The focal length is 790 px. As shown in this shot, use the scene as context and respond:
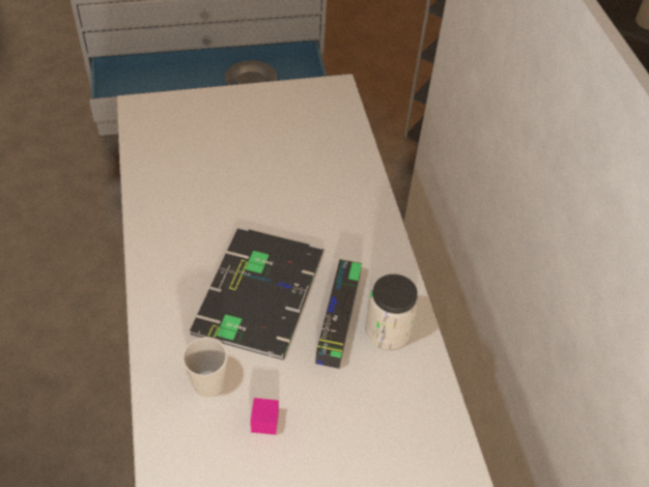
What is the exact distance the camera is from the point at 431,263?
2061 millimetres

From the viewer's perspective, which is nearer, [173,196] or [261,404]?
[261,404]

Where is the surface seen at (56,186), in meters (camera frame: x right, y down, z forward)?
(-0.847, -0.182, 2.484)

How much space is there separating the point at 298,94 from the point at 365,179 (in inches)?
11.43

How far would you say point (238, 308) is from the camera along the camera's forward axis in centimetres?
136.7

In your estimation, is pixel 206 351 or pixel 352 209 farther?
pixel 352 209

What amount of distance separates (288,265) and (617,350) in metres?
0.570

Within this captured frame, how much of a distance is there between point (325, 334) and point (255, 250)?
0.234 metres

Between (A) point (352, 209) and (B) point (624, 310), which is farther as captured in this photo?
(A) point (352, 209)

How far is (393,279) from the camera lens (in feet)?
4.229

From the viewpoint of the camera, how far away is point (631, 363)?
3.769ft

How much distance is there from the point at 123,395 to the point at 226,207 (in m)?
0.758

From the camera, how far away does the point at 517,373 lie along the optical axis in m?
1.576

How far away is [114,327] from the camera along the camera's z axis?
2163 millimetres

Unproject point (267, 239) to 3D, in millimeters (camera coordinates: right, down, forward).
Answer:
(-107, -8, 1469)

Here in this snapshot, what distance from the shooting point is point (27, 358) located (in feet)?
6.850

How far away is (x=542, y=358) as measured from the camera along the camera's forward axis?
144.9cm
